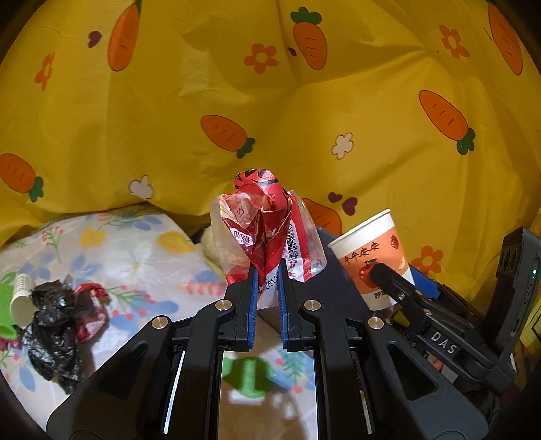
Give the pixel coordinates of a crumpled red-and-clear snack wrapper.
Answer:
(267, 233)

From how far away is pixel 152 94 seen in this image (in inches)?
12.55

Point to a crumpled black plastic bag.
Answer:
[54, 332]

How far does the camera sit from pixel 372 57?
0.313 m

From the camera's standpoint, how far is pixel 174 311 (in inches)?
9.74

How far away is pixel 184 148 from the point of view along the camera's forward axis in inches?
17.54

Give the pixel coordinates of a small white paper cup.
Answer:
(21,300)

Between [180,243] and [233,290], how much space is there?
31.5 centimetres

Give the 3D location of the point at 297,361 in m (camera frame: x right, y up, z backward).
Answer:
(0.039, -0.189, -0.217)

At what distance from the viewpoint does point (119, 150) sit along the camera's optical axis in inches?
11.14

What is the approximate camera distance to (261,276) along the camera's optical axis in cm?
11.6

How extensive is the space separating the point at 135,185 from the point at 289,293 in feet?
1.257

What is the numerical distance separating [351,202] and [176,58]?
548 mm

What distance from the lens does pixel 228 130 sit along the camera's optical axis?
48.4 cm

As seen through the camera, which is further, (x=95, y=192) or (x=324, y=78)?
(x=324, y=78)

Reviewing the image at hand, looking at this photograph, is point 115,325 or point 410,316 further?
point 115,325

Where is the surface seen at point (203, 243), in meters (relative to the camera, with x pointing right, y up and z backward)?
(-0.150, -0.065, -0.464)

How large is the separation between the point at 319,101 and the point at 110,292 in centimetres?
61.3

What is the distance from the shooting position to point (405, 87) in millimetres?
313
